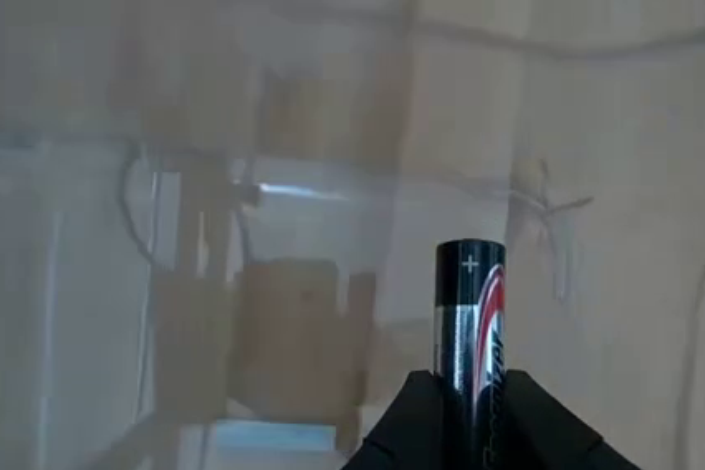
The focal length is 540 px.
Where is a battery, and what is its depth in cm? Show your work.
Location: (470, 358)
Opposite edges: (434, 369), (503, 369)
Span in pixels = 503 - 434 = 69 px
Actual span: about 1.2 cm
Depth = focal length * actual span / span in pixels = 540 * 1.2 / 69 = 9.4 cm
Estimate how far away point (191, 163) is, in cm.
17.5
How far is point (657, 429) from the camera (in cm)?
21.5
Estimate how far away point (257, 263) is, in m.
0.180
